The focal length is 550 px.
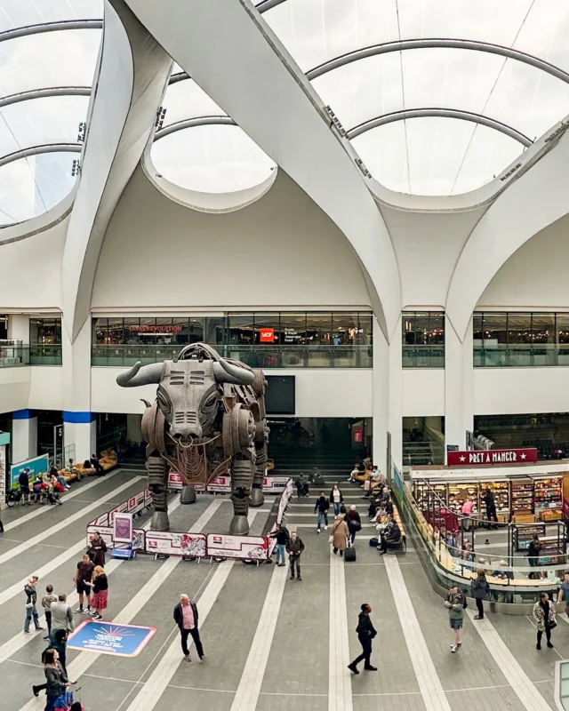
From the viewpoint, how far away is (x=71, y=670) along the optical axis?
28.8 feet

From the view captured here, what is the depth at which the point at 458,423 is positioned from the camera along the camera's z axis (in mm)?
22984

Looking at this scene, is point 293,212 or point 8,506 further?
point 293,212

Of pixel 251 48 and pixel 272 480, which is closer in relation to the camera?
pixel 251 48

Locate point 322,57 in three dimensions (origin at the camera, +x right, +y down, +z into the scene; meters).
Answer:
(1.24, -9.81, 18.11)

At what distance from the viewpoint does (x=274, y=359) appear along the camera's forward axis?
23.7 meters

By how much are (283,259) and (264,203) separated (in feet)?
8.18

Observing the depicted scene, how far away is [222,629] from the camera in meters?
10.2

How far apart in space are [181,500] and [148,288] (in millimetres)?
10065

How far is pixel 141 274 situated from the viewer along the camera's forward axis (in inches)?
955

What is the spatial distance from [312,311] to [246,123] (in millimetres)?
11612

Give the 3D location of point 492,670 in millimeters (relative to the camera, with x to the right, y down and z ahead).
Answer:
(3368, 5114, 8930)

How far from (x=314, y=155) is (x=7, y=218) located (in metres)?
20.4

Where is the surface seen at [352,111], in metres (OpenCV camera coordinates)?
(2.64, -9.47, 21.36)

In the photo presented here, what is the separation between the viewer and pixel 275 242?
77.2 feet

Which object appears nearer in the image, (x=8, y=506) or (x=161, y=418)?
(x=161, y=418)

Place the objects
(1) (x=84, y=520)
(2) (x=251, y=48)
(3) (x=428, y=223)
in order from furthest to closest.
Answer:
(3) (x=428, y=223) → (1) (x=84, y=520) → (2) (x=251, y=48)

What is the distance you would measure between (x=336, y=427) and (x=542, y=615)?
684 inches

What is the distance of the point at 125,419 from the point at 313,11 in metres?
20.5

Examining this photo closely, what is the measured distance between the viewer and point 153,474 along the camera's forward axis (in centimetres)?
1457

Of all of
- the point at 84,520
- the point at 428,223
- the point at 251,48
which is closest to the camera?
the point at 251,48

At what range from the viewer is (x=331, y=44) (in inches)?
692

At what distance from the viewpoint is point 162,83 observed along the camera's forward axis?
50.1 feet
